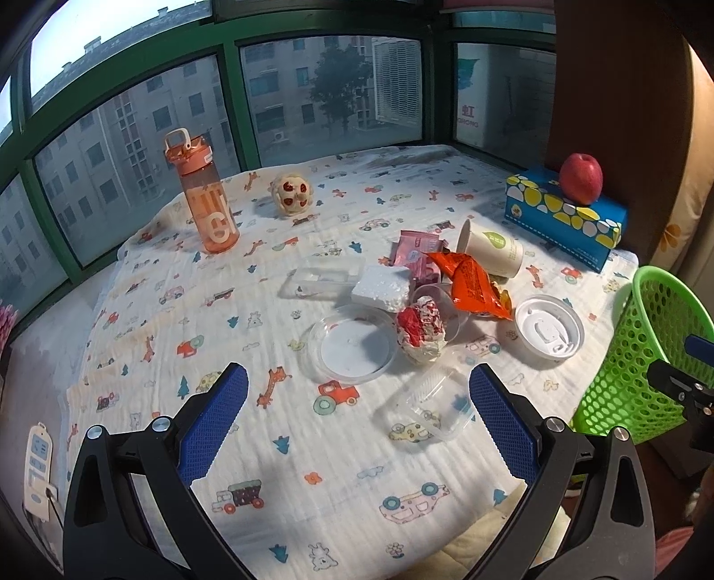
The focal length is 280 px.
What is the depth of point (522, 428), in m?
0.07
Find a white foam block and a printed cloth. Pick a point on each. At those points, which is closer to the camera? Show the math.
White foam block: pixel (383, 287), depth ≈ 31.1 cm
Printed cloth: pixel (306, 492), depth ≈ 18.2 cm
Depths: 18.2 < 31.1
Closer: printed cloth
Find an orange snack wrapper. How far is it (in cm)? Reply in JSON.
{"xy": [474, 292], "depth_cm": 25.3}
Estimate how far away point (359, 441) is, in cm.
21.6
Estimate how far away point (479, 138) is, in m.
0.93
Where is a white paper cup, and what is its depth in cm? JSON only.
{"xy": [499, 254], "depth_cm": 31.5}
